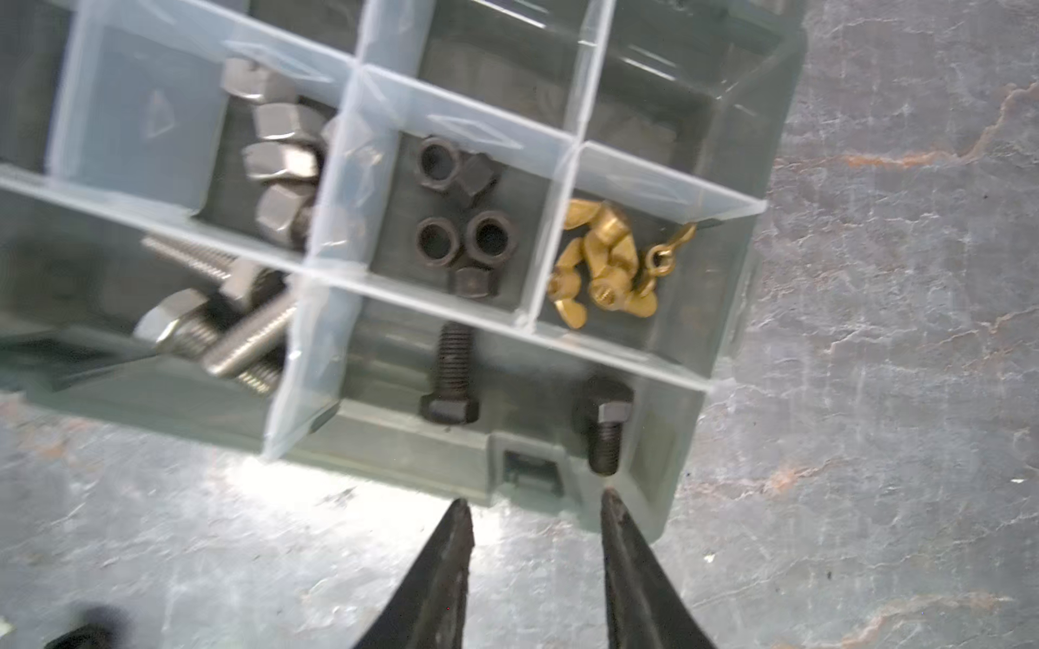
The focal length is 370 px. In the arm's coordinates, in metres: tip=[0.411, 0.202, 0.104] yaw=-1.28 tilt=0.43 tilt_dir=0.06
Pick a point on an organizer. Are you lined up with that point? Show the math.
Organizer: at (625, 102)
Where the gripper would land: (517, 415)
Error right in the picture ≈ 0.050 m
Error up in the picture ≈ 0.144 m
Picture right, in the arm's axes = (cos(yaw), sin(yaw)) = (cos(-1.28), sin(-1.28)) = (0.287, -0.958)
Picture up, in the arm's axes = (-sin(yaw), cos(yaw)) = (0.958, 0.287)
Move = error right · picture right + error up · picture up = 0.050 · (0.287, -0.958) + 0.144 · (0.958, 0.287) = (0.152, -0.007) m
Target = tip + move = (0.411, 0.202) + (0.152, -0.007) = (0.563, 0.195) m
Length of the move = √(0.152² + (-0.007)²) = 0.152 m
Lined up (within 0.02 m)? 0.152 ≥ 0.02, so no
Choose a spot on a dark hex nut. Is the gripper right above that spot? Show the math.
Dark hex nut: at (478, 174)
Where the gripper would land: (517, 415)
Error right in the picture ≈ -0.019 m
Error up in the picture ≈ 0.103 m
Picture right, in the arm's axes = (cos(yaw), sin(yaw)) = (cos(-1.28), sin(-1.28)) = (0.287, -0.958)
Picture up, in the arm's axes = (-sin(yaw), cos(yaw)) = (0.958, 0.287)
Move = error right · picture right + error up · picture up = -0.019 · (0.287, -0.958) + 0.103 · (0.958, 0.287) = (0.093, 0.048) m
Target = tip + move = (0.411, 0.202) + (0.093, 0.048) = (0.504, 0.250) m
Length of the move = √(0.093² + 0.048²) = 0.105 m
Lined up (within 0.02 m)? 0.105 ≥ 0.02, so no
